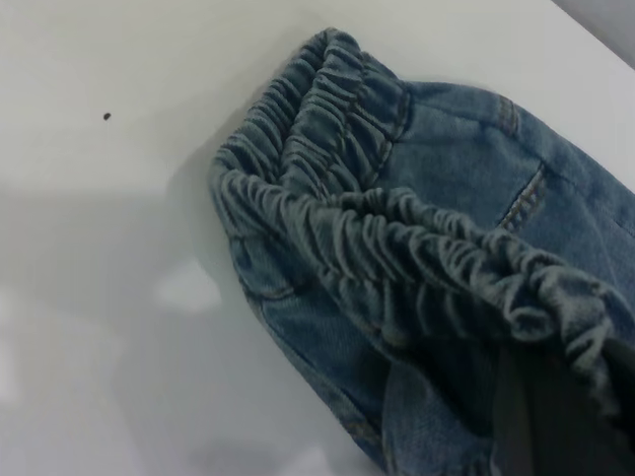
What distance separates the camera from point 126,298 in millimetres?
228

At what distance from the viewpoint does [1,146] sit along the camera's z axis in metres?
0.224

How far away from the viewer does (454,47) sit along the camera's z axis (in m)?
0.321

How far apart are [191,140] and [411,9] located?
13.9 cm

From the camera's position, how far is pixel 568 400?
3.98 inches

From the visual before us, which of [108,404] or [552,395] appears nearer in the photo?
[552,395]

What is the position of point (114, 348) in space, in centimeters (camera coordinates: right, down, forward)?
(-7.2, 3.9, 22.2)

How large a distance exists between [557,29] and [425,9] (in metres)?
0.088

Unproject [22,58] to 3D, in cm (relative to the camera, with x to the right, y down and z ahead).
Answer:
(-10.9, -6.6, 23.4)

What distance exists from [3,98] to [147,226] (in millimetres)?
68

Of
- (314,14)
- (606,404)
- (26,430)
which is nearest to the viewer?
(606,404)

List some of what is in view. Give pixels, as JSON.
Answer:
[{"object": "gathered waistband", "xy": [398, 247]}]

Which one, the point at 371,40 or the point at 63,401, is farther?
the point at 371,40

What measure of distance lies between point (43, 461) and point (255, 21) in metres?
0.193

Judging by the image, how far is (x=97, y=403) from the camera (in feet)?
0.710

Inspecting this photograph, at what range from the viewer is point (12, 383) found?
20.8 centimetres

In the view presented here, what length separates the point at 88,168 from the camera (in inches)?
9.20

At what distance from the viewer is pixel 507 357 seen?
121 mm
